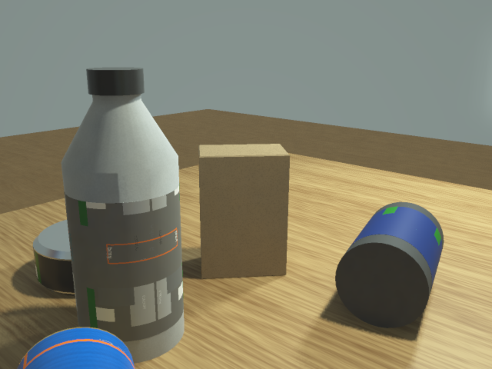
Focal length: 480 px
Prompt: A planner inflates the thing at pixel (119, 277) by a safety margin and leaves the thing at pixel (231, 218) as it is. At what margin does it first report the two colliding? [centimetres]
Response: 5 cm

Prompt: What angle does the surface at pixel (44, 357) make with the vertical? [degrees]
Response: 66°

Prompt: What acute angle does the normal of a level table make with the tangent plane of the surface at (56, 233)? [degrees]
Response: 90°

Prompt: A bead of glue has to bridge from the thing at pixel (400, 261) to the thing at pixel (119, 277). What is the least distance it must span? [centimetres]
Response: 10 cm

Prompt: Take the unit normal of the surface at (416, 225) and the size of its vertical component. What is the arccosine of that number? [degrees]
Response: 25°

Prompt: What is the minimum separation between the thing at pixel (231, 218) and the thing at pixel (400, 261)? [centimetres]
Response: 5 cm

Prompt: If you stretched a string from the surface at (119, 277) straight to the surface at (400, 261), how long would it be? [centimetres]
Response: 17 cm

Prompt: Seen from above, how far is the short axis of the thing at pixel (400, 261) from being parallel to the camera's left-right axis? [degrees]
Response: 27°

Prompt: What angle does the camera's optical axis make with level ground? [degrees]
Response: 16°

